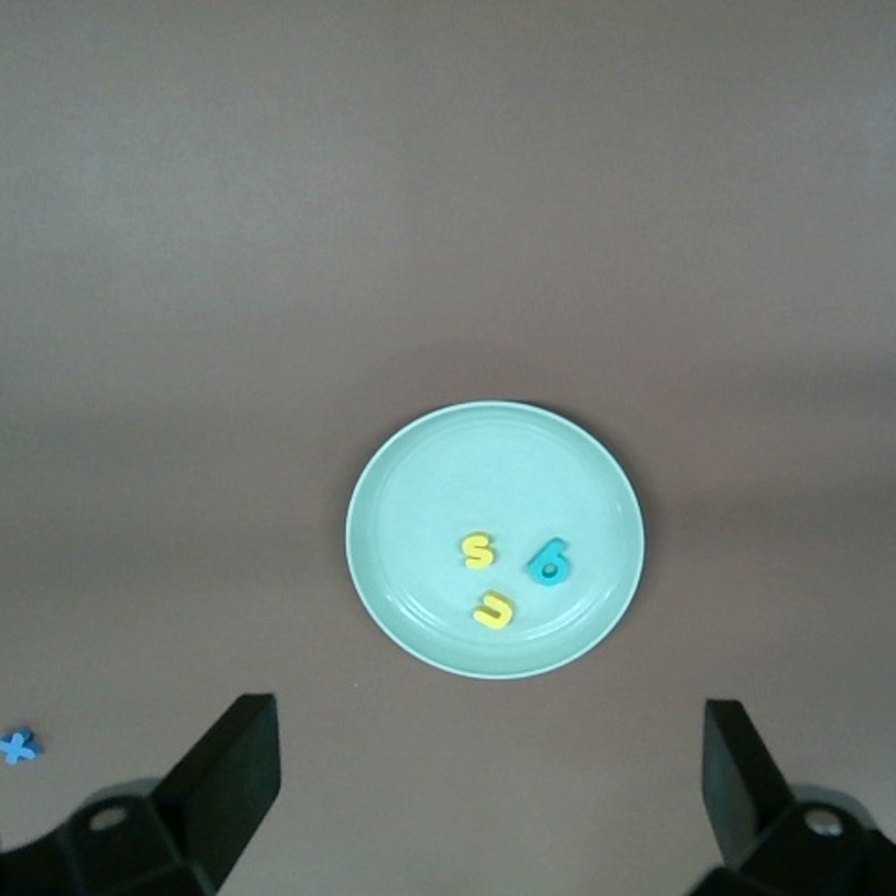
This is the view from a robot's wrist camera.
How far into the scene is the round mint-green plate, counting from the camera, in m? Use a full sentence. The round mint-green plate has a depth from the camera of 0.487m.
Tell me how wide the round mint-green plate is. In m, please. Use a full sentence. Side to side, the width of the round mint-green plate is about 0.197m.
